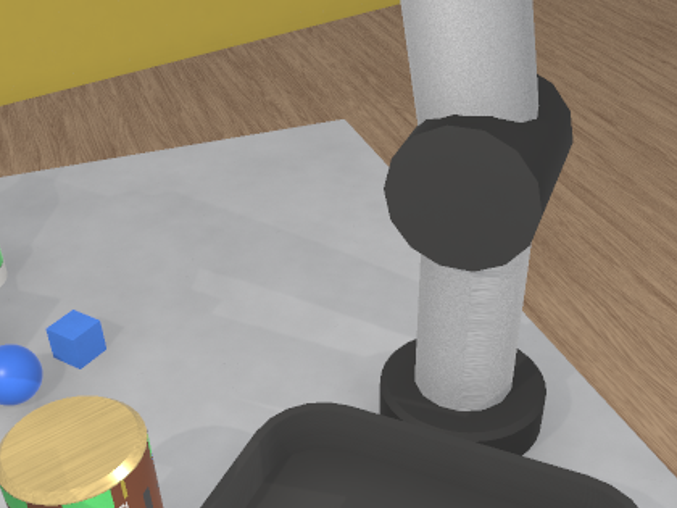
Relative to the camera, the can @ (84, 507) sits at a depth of 0.395 m.
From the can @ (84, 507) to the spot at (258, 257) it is 0.385 m.
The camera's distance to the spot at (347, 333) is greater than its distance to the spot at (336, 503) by 0.148 m.
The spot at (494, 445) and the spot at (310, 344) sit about 0.183 m from each other.
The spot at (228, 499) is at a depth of 0.489 m.
